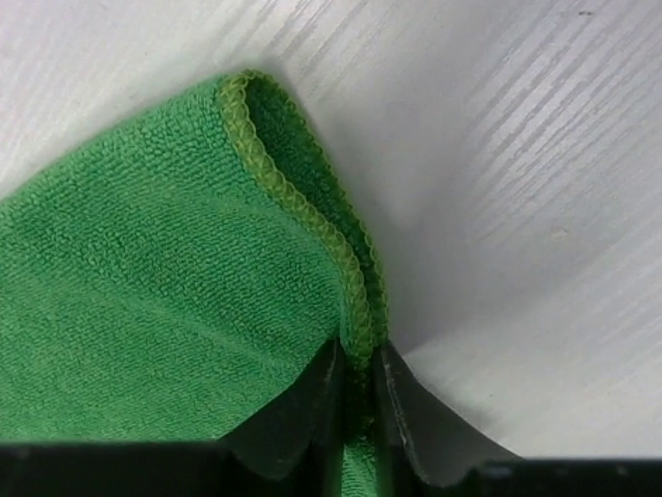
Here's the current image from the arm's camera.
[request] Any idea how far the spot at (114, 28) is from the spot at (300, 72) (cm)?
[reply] Just about 4.0 cm.
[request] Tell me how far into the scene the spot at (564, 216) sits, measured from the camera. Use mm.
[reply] I'd estimate 127 mm.
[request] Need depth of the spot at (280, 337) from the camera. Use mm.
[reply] 148 mm, roughly.
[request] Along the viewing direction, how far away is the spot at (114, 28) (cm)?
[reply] 12.2 cm, roughly.
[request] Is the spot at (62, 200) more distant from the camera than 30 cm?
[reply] No.
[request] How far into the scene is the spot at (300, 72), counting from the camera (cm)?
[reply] About 12.1 cm from the camera.
